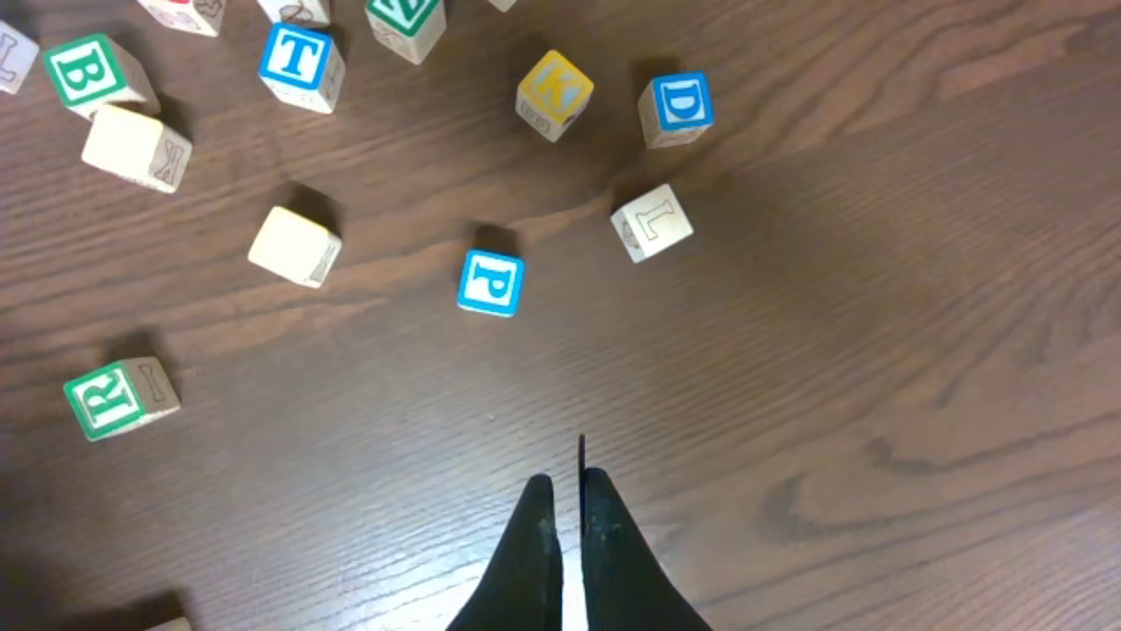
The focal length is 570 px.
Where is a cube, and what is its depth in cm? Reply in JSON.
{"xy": [123, 395], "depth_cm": 26.8}
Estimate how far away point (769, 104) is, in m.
0.35
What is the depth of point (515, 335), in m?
0.33
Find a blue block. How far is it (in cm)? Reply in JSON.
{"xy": [493, 279], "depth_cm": 29.3}
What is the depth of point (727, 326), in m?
0.34
